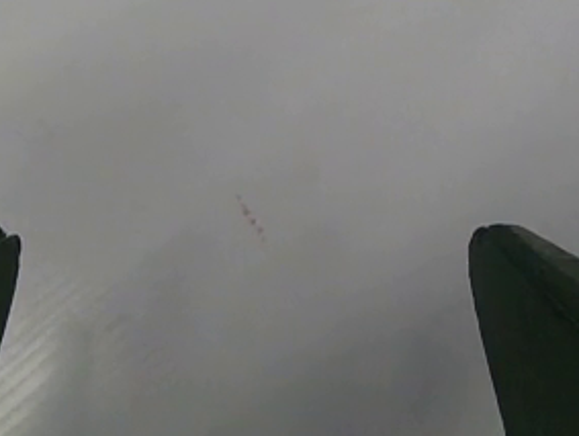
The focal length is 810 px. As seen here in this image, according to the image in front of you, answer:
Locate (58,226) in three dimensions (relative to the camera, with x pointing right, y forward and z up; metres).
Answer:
(-0.068, 0.233, -0.002)

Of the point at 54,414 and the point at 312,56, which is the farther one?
the point at 312,56

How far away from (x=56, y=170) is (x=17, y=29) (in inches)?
1.93

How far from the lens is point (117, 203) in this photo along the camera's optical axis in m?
0.238

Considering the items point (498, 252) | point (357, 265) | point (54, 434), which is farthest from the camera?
point (357, 265)

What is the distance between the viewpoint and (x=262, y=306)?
23.9cm

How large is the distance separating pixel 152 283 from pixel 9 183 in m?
0.052

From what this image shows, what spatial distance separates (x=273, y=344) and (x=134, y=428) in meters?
0.045

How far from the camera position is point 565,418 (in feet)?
0.373

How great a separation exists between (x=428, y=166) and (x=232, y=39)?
0.076m

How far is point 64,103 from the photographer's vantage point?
0.243 m

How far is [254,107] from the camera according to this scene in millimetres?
255

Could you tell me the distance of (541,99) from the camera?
0.276 m

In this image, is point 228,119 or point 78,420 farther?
point 228,119

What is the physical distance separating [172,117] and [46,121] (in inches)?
1.52

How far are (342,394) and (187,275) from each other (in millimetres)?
56

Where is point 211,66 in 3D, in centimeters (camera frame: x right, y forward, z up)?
(-2.5, 25.6, 4.9)

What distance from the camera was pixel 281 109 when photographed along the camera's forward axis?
257 millimetres

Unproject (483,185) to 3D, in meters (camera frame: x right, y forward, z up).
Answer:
(0.063, 0.263, 0.011)

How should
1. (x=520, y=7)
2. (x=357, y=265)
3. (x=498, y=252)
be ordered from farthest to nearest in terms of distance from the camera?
(x=520, y=7)
(x=357, y=265)
(x=498, y=252)

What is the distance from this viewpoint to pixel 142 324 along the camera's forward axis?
0.231m

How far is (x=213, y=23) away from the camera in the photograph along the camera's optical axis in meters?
0.260

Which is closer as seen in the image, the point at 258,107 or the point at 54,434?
the point at 54,434
